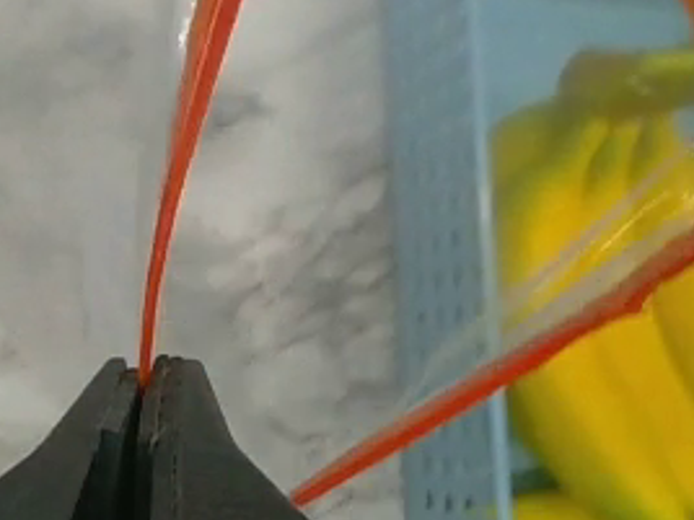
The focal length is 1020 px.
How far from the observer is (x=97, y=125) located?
406mm

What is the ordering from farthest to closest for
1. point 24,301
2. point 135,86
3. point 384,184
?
1. point 384,184
2. point 135,86
3. point 24,301

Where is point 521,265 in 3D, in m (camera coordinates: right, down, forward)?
(0.066, 0.002, 0.410)

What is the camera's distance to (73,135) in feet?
1.315

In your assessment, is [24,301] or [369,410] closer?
[24,301]

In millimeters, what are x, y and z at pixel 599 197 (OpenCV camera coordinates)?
(99, -25, 422)

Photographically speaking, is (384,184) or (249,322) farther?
(384,184)

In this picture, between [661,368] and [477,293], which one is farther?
[661,368]

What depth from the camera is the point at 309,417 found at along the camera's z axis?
0.433 metres

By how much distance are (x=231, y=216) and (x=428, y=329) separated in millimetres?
94

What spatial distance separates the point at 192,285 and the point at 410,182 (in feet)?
0.342

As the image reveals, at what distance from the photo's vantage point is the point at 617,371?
41.3 centimetres

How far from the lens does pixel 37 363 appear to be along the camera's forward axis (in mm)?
383

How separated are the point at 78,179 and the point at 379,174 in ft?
0.450

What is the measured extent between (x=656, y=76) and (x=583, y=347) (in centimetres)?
10.6

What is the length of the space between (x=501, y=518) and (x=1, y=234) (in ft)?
0.703

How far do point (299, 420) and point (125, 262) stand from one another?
99 mm

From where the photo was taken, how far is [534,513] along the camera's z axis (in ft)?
1.435

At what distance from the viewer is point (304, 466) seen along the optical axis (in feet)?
1.405

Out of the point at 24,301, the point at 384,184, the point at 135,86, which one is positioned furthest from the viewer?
the point at 384,184

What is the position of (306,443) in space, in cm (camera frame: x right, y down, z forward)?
(-1.8, 7.7, 43.0)

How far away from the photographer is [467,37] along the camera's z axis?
397 millimetres

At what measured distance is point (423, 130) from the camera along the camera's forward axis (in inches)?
16.91
